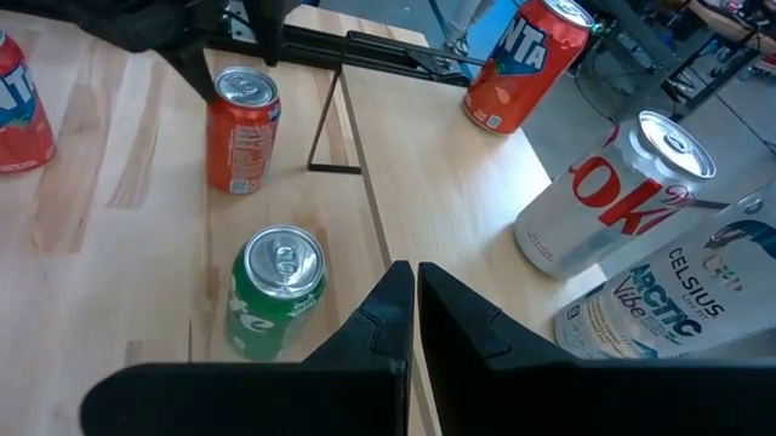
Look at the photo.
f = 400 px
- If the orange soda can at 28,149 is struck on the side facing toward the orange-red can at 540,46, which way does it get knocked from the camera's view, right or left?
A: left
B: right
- A
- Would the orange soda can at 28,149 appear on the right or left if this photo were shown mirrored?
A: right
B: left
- A
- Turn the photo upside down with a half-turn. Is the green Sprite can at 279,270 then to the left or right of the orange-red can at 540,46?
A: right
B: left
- A
